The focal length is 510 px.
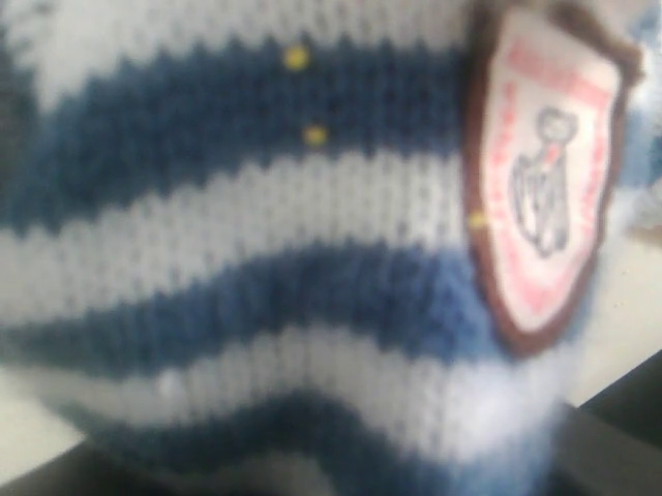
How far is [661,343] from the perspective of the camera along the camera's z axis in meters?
0.302

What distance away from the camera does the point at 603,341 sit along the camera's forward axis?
0.294 m

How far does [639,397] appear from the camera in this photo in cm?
31.5

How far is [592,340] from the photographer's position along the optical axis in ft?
0.960

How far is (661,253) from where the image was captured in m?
0.279

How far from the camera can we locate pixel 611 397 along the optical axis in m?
0.311

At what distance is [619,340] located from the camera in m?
0.295

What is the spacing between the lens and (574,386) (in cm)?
30.1
